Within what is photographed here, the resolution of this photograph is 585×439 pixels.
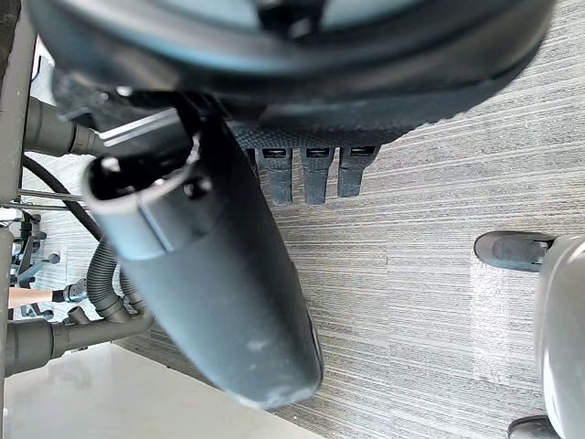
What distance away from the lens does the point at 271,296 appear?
0.061 m

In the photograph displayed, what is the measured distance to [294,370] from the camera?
7.5cm

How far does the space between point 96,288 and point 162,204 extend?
698 millimetres

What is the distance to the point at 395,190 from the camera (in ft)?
2.033

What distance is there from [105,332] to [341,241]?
1.883 feet

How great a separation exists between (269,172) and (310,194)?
51mm

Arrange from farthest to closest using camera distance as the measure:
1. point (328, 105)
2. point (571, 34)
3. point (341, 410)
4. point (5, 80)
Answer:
point (341, 410) → point (571, 34) → point (5, 80) → point (328, 105)

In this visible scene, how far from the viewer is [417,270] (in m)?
0.591

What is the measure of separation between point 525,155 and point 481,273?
0.230m

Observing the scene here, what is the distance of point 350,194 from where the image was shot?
178mm

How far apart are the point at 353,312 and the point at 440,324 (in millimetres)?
185

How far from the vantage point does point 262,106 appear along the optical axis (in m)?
0.051

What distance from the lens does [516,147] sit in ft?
1.663

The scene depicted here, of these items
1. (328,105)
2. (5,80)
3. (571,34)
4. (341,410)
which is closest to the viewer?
(328,105)

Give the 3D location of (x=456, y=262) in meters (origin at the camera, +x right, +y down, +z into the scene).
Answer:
(0.320, 0.079, 0.552)

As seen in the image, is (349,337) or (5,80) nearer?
(5,80)

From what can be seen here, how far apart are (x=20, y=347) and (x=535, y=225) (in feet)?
3.237

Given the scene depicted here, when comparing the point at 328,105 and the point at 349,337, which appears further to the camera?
the point at 349,337

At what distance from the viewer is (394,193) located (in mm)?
621

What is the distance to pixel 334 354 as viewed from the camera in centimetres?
68.2

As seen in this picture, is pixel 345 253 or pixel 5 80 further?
pixel 345 253

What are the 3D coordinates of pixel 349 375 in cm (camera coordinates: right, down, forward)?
(12.6, 36.3, 65.9)

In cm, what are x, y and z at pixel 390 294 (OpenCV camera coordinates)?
(21.1, 15.8, 61.8)
